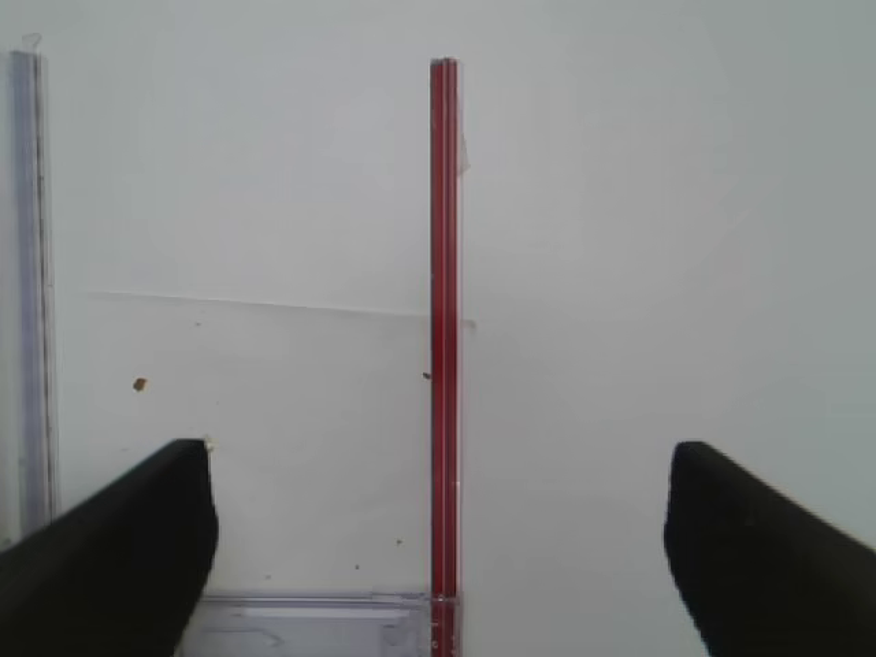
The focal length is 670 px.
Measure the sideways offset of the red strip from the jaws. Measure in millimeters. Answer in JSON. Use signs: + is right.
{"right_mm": 3}
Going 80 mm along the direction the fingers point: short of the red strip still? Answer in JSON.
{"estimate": true}
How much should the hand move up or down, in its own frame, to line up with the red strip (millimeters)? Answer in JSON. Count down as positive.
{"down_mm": -52}
